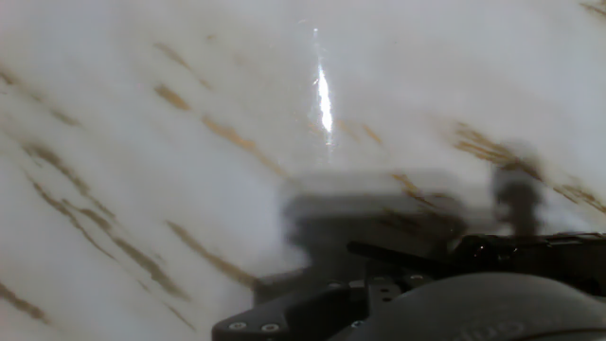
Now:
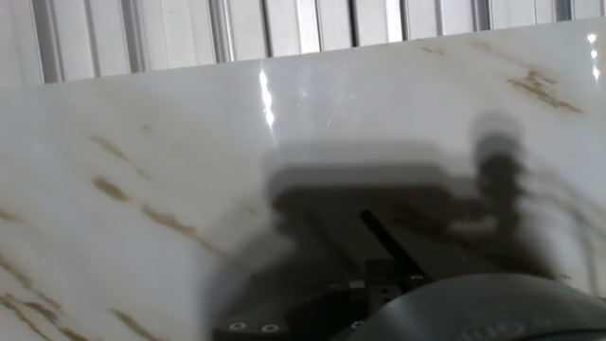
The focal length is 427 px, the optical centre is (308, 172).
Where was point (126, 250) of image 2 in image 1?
[184, 161]
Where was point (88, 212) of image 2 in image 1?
[149, 120]
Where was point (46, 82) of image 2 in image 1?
out of view
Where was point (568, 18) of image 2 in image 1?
out of view
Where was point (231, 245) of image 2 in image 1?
[290, 162]
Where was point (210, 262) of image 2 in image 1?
[268, 178]
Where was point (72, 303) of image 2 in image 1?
[127, 212]
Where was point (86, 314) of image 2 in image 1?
[141, 224]
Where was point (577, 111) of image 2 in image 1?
out of view
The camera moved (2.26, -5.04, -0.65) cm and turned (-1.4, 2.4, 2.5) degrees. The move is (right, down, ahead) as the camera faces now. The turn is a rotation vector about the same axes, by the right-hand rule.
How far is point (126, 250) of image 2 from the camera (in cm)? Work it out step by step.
Same point in image 1: (184, 161)
Lens distortion: small
Corrected for the turn = (184, 161) rotated by (1.4, -2.4, -2.5) degrees = (164, 156)
Parallax in y = 156 - 250 = -94 px
Pixels from centre = 156 - 172 = -16 px
Depth = (focal length · move down - pixels from centre · move ahead) / parallax = (427 · (-5.04) - (-16) · (-0.65)) / (-94) = (-2152.08 - 10.4) / (-94) = -2162.48 / (-94) = 23.0 cm
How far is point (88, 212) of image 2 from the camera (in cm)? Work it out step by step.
Same point in image 1: (149, 120)
Lens distortion: small
Corrected for the turn = (149, 120) rotated by (1.4, -2.4, -2.5) degrees = (125, 116)
Parallax in y = 116 - 212 = -96 px
Pixels from centre = 116 - 172 = -56 px
Depth = (focal length · move down - pixels from centre · move ahead) / parallax = (427 · (-5.04) - (-56) · (-0.65)) / (-96) = (-2152.08 - 36.4) / (-96) = -2188.48 / (-96) = 22.8 cm
